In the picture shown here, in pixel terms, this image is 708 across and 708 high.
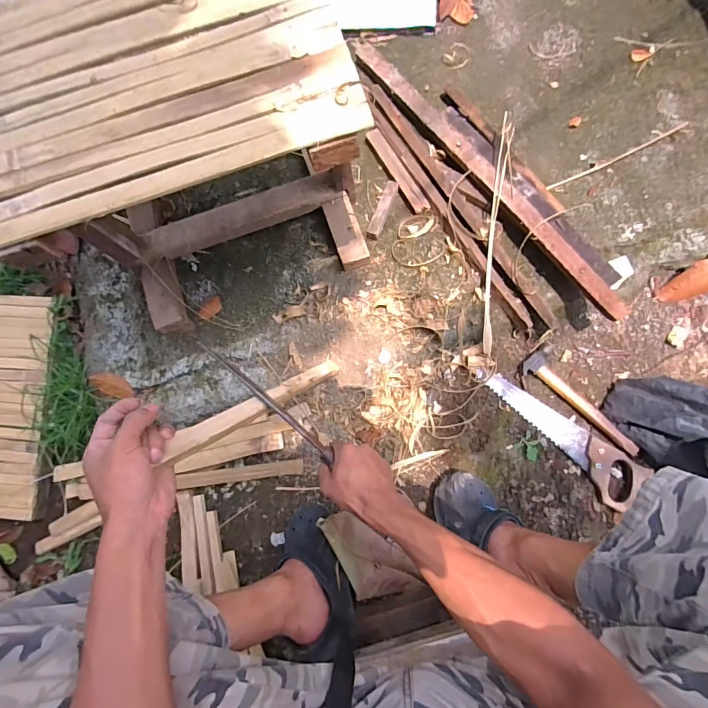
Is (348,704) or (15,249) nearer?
(348,704)

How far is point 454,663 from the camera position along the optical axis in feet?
1.39

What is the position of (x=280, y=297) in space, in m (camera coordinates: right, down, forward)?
(-0.151, -0.117, 0.822)

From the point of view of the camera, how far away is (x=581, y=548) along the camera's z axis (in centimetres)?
50.0

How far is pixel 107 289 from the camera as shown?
33.93 inches

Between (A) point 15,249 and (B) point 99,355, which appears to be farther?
(B) point 99,355

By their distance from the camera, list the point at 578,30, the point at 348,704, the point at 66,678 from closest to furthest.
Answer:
1. the point at 66,678
2. the point at 348,704
3. the point at 578,30

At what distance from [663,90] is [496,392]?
70.4 cm

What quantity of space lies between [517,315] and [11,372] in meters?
1.04

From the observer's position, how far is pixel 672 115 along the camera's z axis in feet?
2.63

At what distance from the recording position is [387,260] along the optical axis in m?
0.81

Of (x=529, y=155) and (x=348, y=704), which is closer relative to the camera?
(x=348, y=704)

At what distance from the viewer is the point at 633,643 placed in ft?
1.15

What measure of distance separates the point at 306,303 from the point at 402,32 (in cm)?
66.7

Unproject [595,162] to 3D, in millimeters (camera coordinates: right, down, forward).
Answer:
(487, -385, 801)

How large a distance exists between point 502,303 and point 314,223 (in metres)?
0.42

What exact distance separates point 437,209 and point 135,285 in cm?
65.3

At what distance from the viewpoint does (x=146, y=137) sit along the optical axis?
48.6cm

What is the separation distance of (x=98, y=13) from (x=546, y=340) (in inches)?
33.90

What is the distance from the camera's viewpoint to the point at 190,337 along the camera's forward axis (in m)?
0.82

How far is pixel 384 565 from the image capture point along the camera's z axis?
2.404ft

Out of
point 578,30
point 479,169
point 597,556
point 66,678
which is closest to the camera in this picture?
point 66,678

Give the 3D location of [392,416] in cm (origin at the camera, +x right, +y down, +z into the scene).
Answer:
(7.5, 12.4, 79.1)
